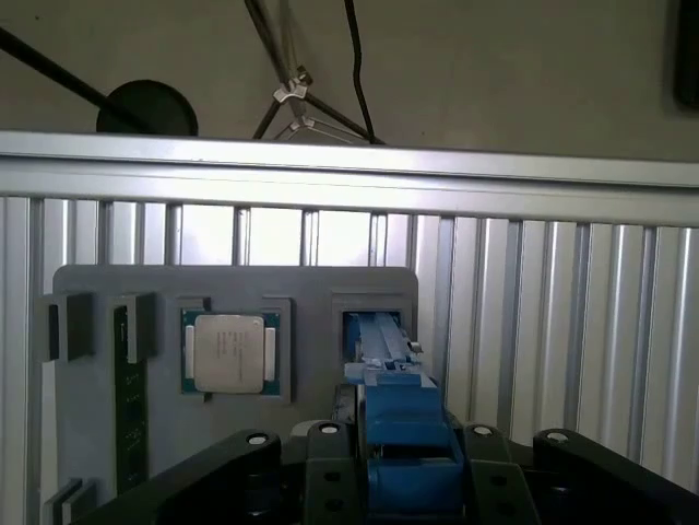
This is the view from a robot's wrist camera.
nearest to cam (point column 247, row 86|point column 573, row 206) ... point column 573, row 206
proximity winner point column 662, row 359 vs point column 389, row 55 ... point column 662, row 359
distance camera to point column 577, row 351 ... 26 centimeters
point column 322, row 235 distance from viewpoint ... 25 centimeters
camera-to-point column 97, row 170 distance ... 25 centimeters
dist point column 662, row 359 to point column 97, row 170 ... 36 centimeters
